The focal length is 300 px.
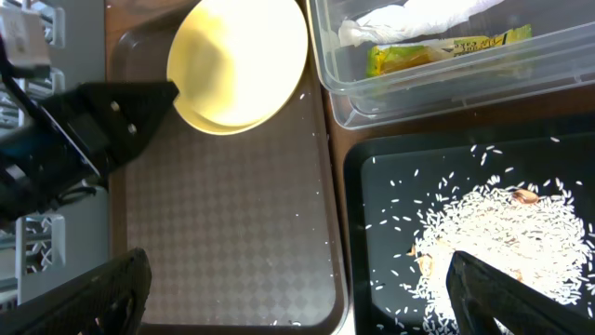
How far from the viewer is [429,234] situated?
0.269 m

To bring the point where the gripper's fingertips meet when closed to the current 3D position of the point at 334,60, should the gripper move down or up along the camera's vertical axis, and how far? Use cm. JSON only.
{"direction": "up", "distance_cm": 11.7}

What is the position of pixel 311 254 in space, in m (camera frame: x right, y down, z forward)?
(0.017, 0.089, 0.305)

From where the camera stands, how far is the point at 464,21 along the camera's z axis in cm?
26.8

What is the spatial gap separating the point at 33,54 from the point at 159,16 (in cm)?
22.7

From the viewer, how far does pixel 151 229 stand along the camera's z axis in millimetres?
381

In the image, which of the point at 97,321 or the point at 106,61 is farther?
the point at 106,61

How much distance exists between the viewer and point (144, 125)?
0.855ft

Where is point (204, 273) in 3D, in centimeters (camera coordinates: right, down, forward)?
(-10.5, 12.4, 34.7)

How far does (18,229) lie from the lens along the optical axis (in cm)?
32.2

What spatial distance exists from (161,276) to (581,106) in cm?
45.4

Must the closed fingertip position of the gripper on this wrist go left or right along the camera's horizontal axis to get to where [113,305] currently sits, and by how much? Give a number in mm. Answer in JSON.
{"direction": "left", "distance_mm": 46}

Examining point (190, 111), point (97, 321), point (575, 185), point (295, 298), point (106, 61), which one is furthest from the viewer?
point (106, 61)

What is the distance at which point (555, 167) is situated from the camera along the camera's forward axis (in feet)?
0.792

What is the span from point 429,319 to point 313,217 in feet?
0.446

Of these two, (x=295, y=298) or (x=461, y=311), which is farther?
(x=295, y=298)

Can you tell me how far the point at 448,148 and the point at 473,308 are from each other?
0.219 meters

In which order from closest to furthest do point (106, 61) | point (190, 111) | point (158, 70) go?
1. point (190, 111)
2. point (158, 70)
3. point (106, 61)

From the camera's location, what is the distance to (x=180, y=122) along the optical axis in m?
0.383

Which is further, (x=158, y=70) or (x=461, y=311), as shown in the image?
(x=158, y=70)

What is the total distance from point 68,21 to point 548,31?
55.8cm

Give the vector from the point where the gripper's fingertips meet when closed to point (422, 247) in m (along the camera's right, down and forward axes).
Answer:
(0.115, 0.039, 0.175)

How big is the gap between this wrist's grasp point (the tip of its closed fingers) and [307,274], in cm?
22.3

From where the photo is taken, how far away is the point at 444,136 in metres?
0.268

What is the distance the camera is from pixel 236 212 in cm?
34.1

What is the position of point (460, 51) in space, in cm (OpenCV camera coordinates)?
(14.1, -9.8, 25.5)

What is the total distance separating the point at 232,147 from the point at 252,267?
13.7 cm
